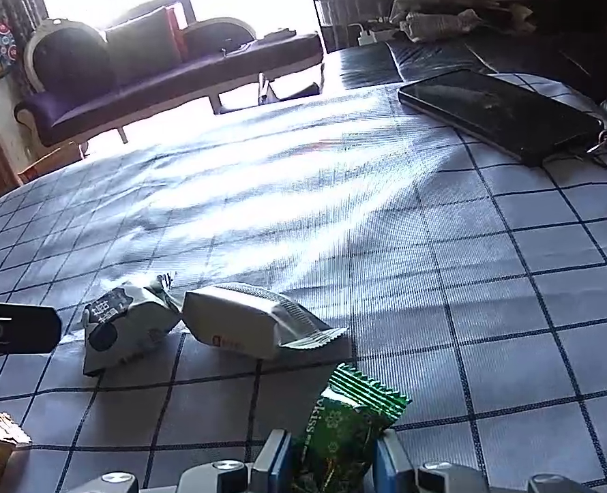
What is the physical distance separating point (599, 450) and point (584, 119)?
234 mm

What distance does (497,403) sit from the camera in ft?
0.504

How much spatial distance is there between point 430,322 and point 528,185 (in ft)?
0.378

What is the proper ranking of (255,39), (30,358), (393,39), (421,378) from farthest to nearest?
(255,39)
(393,39)
(30,358)
(421,378)

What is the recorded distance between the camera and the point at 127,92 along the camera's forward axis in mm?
2390

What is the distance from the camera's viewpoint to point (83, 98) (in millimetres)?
2560

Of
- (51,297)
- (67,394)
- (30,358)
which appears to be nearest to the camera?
(67,394)

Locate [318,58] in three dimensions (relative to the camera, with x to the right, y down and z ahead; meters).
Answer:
(0.065, -0.947, 2.435)

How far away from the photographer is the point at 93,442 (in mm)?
181

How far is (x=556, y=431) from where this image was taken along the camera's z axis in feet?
0.454

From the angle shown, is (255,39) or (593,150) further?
(255,39)

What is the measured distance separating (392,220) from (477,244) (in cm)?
4.9

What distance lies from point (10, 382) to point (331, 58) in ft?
6.223

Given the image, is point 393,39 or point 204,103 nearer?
point 393,39

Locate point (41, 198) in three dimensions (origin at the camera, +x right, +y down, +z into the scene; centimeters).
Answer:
(-25.0, -5.4, 44.2)

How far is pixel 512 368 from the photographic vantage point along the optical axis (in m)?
0.164

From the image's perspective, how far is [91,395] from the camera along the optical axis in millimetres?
205

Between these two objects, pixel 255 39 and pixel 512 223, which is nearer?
pixel 512 223

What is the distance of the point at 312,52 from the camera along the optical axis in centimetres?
242.4

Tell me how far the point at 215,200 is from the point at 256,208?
3.7cm

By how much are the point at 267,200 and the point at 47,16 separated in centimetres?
297.0

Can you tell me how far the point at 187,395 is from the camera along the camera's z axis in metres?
0.192

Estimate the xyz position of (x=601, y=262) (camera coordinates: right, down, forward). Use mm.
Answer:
(129, 3, 196)
